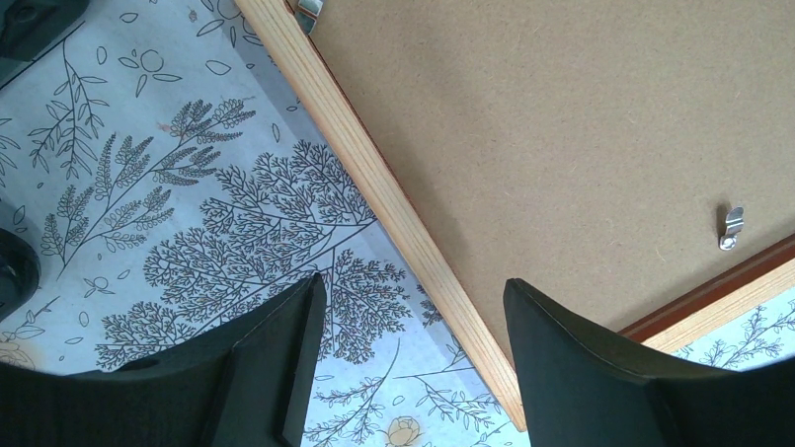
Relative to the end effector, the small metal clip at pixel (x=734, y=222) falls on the right.
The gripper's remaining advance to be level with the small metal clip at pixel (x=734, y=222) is 0.044 metres.
